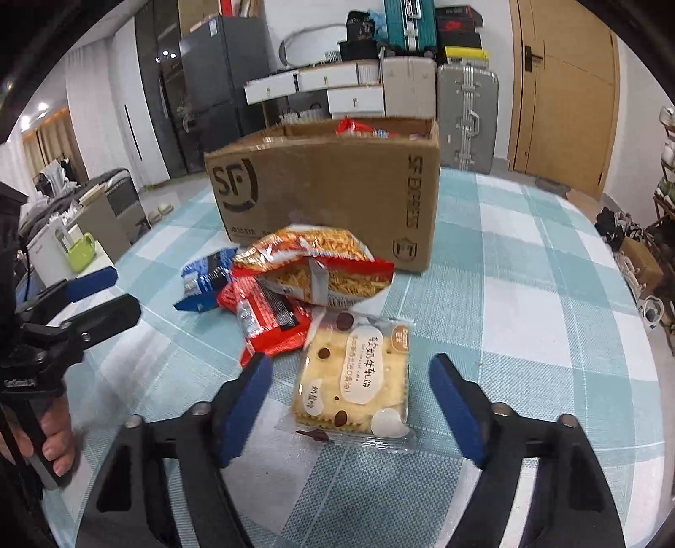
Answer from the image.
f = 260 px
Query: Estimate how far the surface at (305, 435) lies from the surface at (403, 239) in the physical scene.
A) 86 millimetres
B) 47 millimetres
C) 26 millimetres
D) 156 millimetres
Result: D) 156 millimetres
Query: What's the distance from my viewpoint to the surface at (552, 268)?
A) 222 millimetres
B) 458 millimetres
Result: A) 222 millimetres
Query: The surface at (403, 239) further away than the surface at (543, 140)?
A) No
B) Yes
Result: A) No
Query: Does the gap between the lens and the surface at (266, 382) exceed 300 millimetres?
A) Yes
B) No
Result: B) No
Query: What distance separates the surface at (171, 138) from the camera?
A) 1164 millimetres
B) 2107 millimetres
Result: B) 2107 millimetres
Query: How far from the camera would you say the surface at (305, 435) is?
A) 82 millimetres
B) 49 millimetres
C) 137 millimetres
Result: C) 137 millimetres
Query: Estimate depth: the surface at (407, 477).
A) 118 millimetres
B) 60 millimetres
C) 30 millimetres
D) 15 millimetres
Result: A) 118 millimetres
